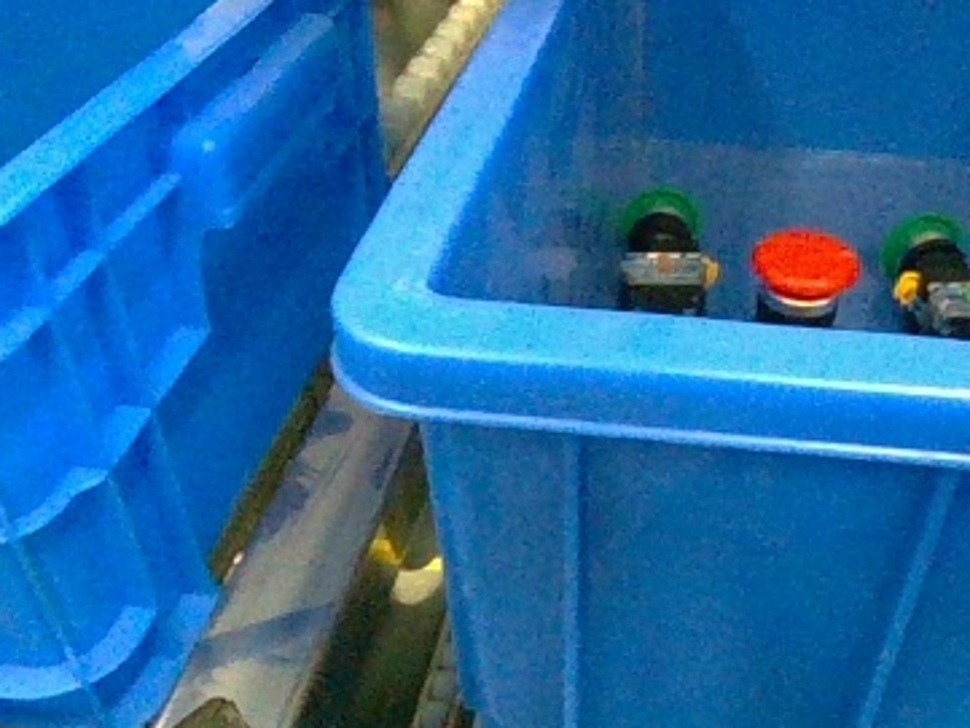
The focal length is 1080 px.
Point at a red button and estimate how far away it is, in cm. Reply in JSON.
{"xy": [804, 264], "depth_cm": 40.9}
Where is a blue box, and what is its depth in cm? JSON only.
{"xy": [853, 586], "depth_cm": 21.3}
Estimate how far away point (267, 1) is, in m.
0.335
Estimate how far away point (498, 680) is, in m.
0.262
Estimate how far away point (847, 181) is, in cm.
59.5
